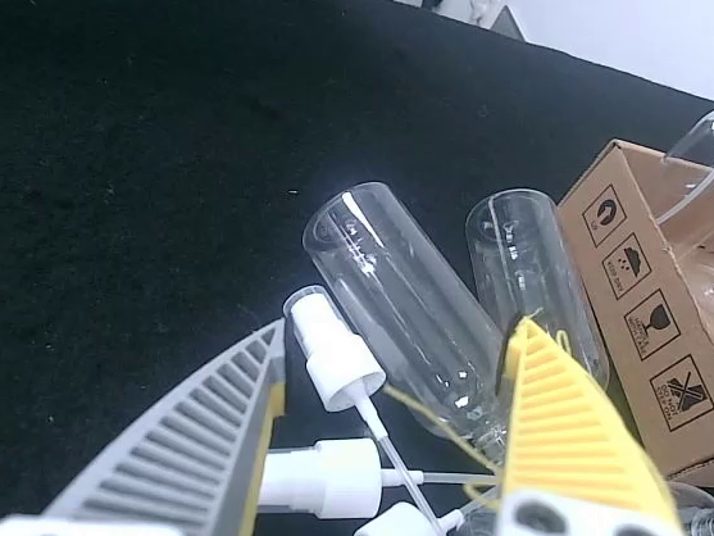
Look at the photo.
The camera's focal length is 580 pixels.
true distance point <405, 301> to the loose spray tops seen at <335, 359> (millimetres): 32
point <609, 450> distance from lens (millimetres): 87
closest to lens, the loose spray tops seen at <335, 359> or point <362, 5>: loose spray tops seen at <335, 359>
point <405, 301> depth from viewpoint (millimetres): 200
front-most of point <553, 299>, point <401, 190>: point <553, 299>
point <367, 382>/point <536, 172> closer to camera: point <367, 382>
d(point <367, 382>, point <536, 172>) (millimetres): 195
